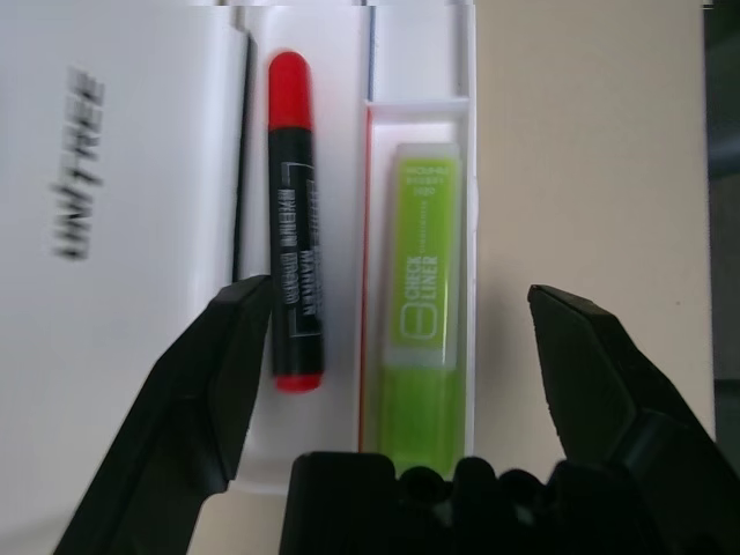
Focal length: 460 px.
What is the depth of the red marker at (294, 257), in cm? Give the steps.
Actual span ~ 12.4 cm
Opposite edges: (290, 52), (298, 392)
Span in pixels = sqrt((298 - 290)**2 + (392 - 52)**2) = 340 px
Depth = focal length * actual span / span in pixels = 460 * 12.4 / 340 = 16.8 cm
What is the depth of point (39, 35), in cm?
11.9
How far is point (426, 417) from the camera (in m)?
0.147
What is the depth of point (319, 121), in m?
0.171
